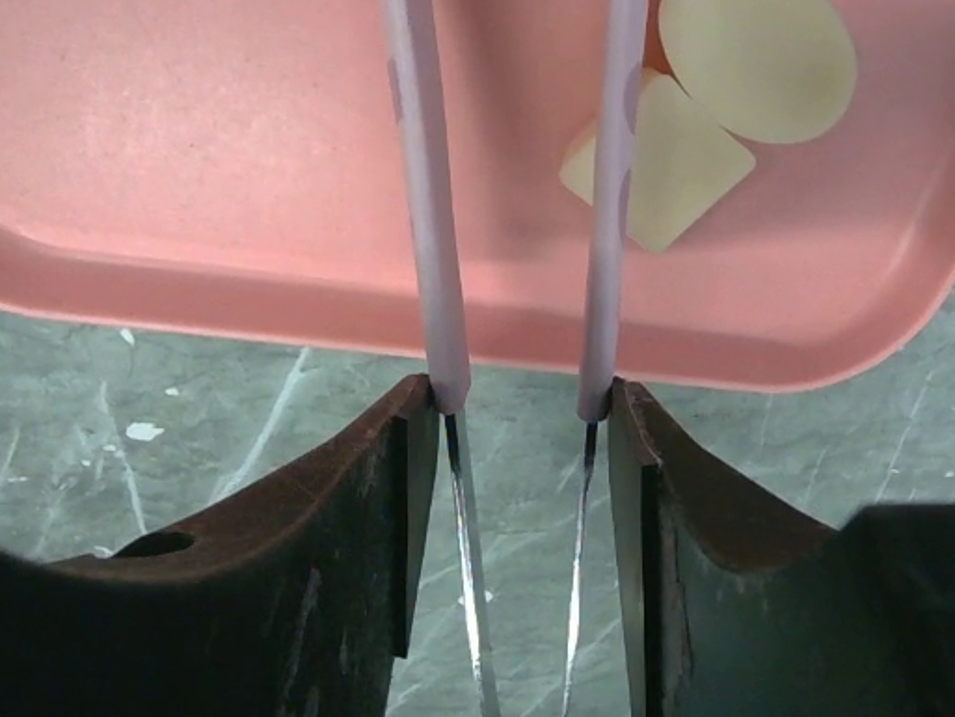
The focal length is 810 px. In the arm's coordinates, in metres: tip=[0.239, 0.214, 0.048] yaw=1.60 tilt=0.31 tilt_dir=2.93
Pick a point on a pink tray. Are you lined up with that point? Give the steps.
Pink tray: pixel (79, 27)
Where the gripper would land: (518, 287)
Error right in the image ≈ -0.076 m
Error up in the image ≈ 0.060 m
Image right, in the arm's axes = (cos(yaw), sin(yaw)) = (cos(1.60), sin(1.60)) = (-0.029, 1.000)
Image up, in the arm's axes = (-sin(yaw), cos(yaw)) = (-1.000, -0.029)
Move = error right × image right + error up × image up = -0.076 × (-0.029, 1.000) + 0.060 × (-1.000, -0.029) = (-0.058, -0.078) m
Target = tip + move = (0.239, 0.214) + (-0.058, -0.078) = (0.181, 0.136) m
Length of the move = √((-0.058)² + (-0.078)²) = 0.097 m
Lined up (within 0.02 m)? 0.097 ≥ 0.02, so no
